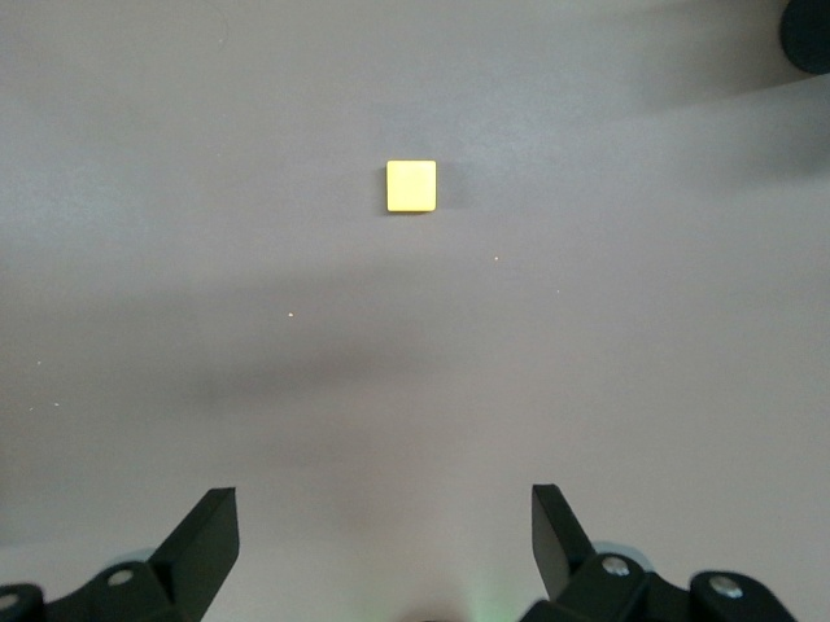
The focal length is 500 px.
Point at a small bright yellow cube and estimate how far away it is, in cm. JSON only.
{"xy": [410, 178], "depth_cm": 51.0}
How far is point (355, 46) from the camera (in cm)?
52.1
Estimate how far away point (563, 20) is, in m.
0.52
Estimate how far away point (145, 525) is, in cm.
64.2
